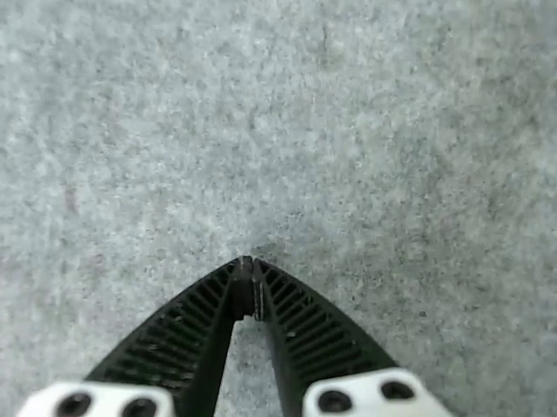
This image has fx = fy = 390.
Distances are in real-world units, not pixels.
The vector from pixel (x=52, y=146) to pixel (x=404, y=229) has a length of 0.146 m.
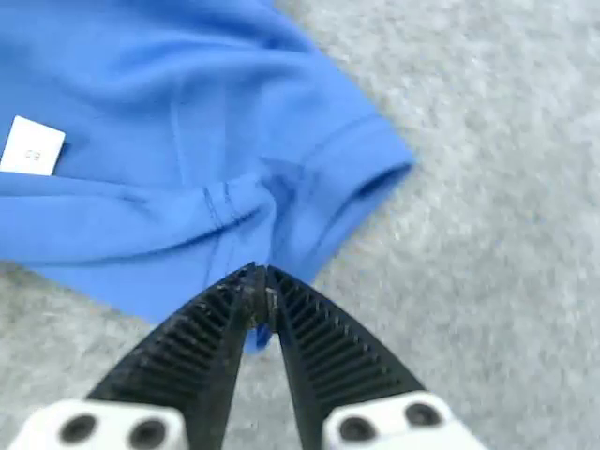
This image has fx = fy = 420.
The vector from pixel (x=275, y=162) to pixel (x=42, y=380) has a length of 0.131 m.
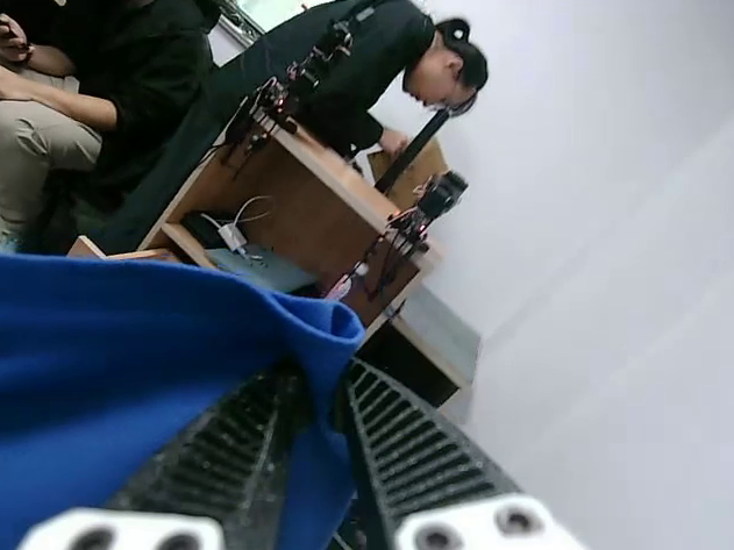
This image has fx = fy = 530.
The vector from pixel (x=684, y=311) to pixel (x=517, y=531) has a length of 1.890 m.
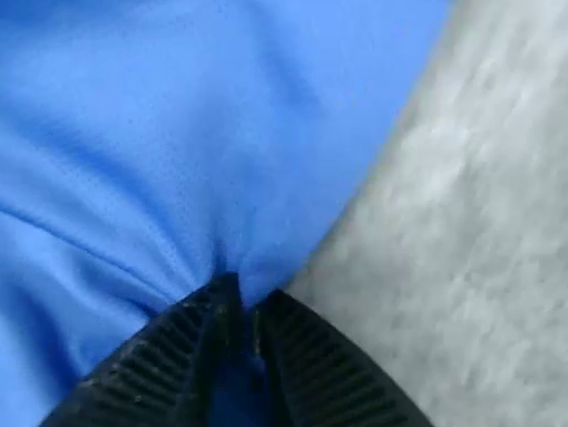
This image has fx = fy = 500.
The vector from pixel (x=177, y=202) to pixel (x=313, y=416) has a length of 0.055 m.
